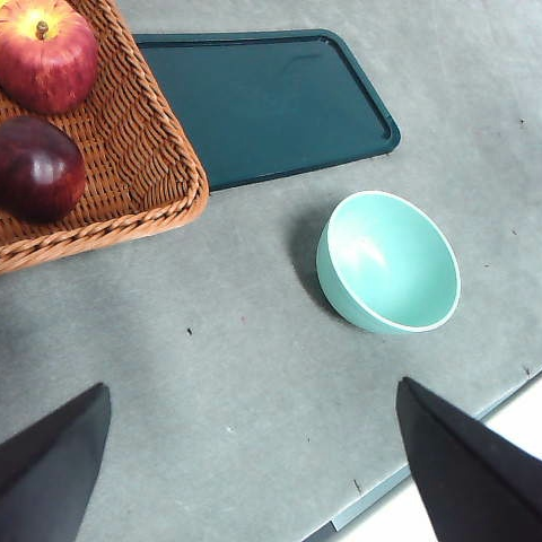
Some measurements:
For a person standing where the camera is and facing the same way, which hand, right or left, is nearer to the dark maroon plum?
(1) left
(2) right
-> 1
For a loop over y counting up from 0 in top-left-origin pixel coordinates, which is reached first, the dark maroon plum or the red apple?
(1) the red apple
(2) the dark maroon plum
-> 1
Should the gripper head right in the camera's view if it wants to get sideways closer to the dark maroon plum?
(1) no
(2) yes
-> 1
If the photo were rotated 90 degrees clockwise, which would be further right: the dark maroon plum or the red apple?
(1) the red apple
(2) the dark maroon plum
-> 1
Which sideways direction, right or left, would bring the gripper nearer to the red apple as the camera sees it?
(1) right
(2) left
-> 2
